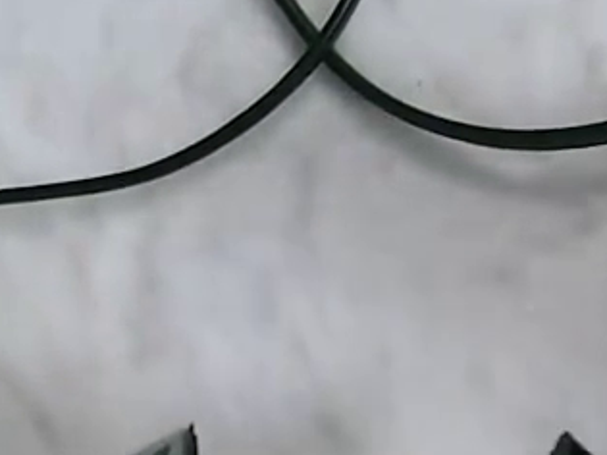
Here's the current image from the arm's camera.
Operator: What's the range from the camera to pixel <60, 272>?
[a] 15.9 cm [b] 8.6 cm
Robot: [a]
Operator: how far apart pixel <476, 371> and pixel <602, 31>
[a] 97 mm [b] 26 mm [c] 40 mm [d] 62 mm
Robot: [d]
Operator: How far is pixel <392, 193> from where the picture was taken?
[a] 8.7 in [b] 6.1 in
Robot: [b]
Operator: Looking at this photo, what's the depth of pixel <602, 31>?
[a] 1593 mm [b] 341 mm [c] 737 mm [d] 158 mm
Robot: [d]
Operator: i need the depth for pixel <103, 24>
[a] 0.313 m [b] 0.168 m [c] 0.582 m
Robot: [b]
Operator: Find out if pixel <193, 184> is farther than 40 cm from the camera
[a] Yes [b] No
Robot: [b]
